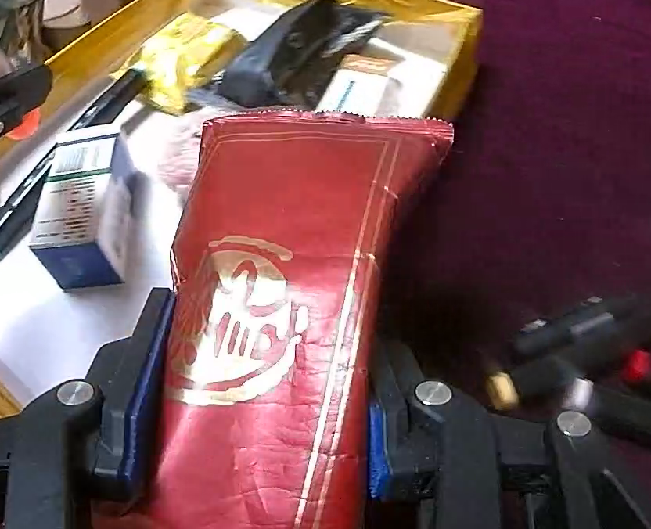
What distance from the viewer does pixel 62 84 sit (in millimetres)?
261

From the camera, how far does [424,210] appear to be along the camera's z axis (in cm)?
22.9

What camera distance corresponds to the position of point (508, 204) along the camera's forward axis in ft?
0.749

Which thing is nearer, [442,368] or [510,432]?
[510,432]

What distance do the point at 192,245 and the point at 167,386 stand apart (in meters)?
0.035

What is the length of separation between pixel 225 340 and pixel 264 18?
0.297 m

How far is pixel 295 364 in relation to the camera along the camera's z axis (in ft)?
0.299

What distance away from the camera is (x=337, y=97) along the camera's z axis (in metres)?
0.246

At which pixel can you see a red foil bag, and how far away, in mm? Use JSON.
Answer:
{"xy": [275, 333], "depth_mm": 95}

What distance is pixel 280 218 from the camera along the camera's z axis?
0.360 feet

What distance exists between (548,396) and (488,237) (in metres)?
0.082

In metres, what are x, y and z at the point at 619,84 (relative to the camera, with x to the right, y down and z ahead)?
(0.213, -0.113, 0.278)

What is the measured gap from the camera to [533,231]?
21.9 cm

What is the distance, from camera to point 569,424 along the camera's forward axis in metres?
0.078

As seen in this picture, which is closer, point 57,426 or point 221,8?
point 57,426

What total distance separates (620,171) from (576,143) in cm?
3.2

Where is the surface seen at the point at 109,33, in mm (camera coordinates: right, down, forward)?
(-145, -154, 275)

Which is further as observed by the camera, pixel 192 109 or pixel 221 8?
pixel 221 8
